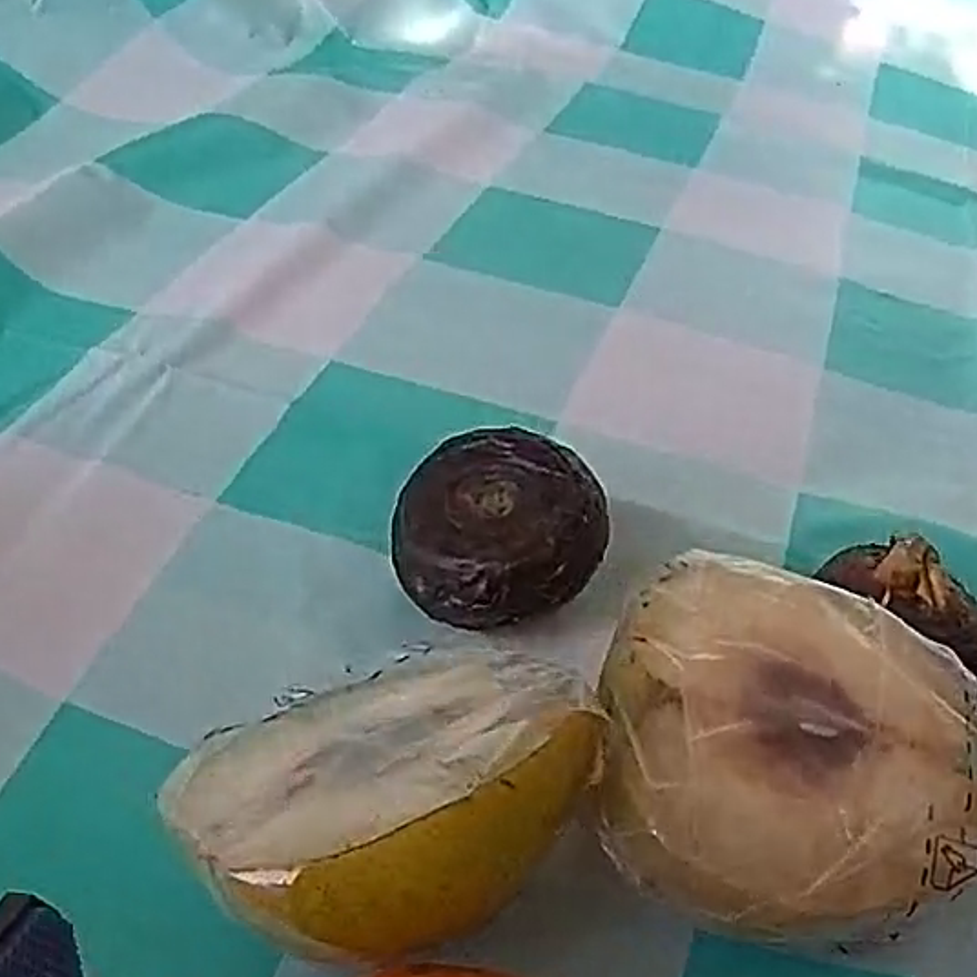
**For the dark round fruit at 503,518, is its width over 5 cm?**
No

**Compute the depth of the dark round fruit at 503,518 in camera coordinates. (in cm) Round it.**
19

